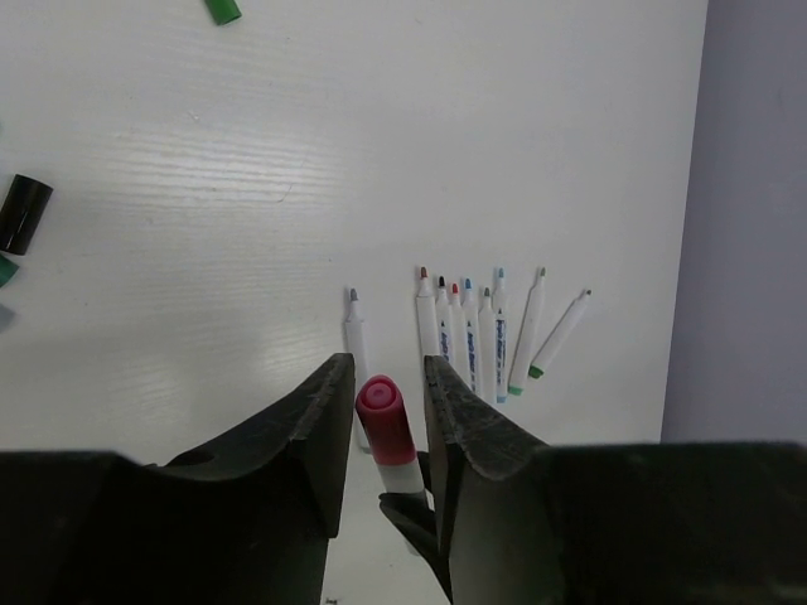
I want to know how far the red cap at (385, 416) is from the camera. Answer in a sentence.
The camera is 0.128m from the red cap at (385, 416).
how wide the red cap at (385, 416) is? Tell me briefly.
Something like 0.011m.
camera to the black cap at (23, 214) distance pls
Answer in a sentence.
I'd say 0.190m.
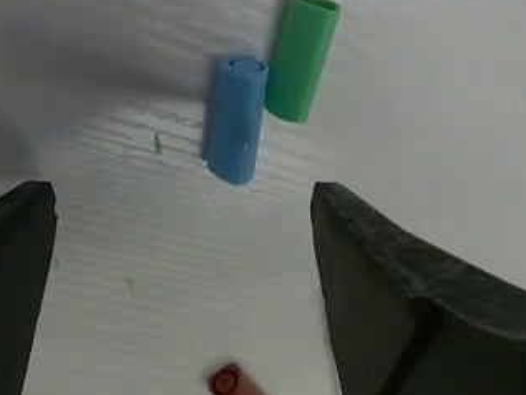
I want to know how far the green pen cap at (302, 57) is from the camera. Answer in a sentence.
The camera is 0.157m from the green pen cap at (302, 57).
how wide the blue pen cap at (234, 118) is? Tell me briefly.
Something like 0.013m.
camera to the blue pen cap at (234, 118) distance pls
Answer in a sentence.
I'd say 0.160m.
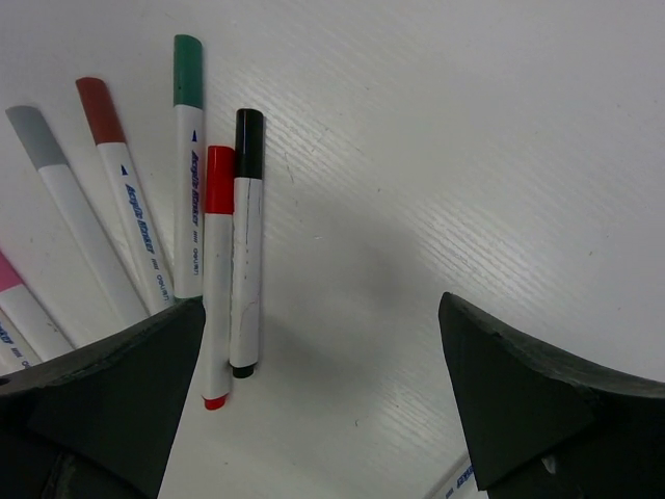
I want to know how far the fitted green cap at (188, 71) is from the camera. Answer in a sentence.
The camera is 0.180m from the fitted green cap at (188, 71).
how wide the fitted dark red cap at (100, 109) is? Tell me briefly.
Something like 0.012m.
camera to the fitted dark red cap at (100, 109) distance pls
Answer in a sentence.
I'd say 0.182m.
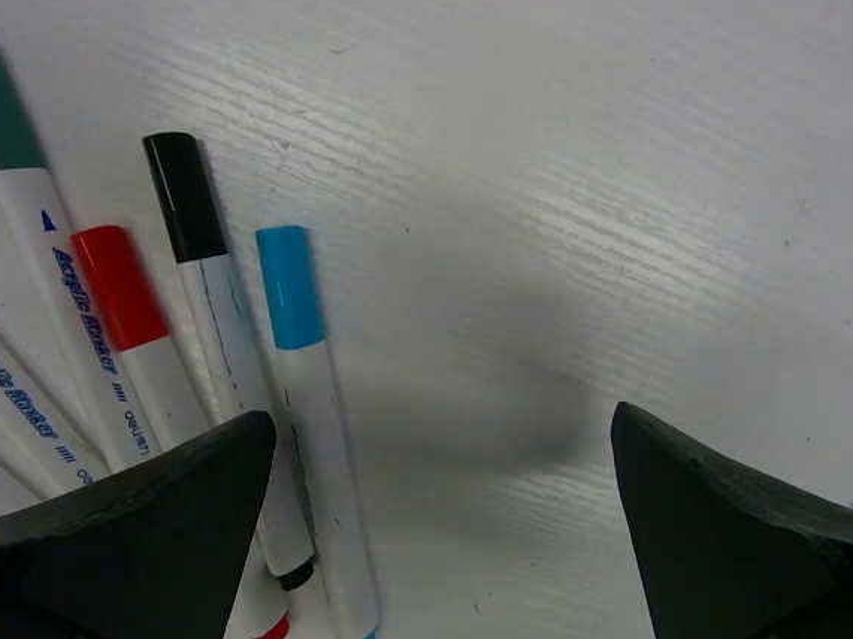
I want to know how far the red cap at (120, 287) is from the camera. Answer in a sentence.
The camera is 0.146m from the red cap at (120, 287).
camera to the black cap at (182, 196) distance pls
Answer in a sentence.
I'd say 0.143m.
